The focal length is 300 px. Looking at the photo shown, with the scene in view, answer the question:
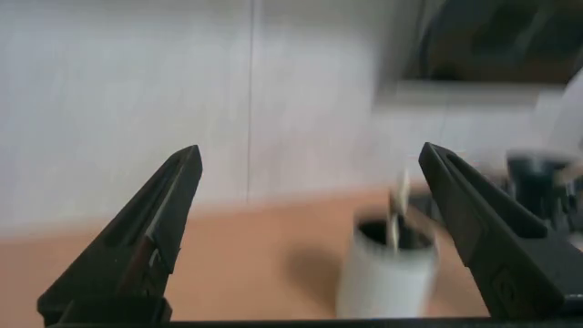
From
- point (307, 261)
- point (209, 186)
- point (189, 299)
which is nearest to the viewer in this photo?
point (189, 299)

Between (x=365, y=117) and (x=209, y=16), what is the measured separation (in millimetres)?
595

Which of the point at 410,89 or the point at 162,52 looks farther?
the point at 410,89

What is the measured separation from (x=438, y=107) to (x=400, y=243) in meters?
0.88

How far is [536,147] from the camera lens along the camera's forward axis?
1.60 meters

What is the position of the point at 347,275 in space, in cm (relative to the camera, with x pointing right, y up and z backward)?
(10.2, -19.4, -52.6)

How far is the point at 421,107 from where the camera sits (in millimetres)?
1133

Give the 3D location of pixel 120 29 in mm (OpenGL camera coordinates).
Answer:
(-387, 315, -665)

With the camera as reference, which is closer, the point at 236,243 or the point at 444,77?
the point at 236,243

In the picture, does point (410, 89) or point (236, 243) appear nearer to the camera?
point (236, 243)

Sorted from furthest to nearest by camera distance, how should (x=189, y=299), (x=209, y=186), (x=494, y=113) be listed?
(x=494, y=113) → (x=209, y=186) → (x=189, y=299)

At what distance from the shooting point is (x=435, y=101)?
1.15 meters

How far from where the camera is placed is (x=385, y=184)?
44.85 inches

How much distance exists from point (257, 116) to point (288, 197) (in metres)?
0.28

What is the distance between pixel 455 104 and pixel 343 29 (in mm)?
637

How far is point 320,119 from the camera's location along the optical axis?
3.182ft

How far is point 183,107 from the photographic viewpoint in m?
0.79

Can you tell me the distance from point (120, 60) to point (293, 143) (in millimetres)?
528

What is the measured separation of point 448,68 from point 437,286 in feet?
2.09

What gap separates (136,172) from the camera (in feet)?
2.66

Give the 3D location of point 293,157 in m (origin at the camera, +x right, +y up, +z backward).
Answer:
(0.011, 0.034, -0.992)

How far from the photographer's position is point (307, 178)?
3.453 feet

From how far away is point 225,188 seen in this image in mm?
939
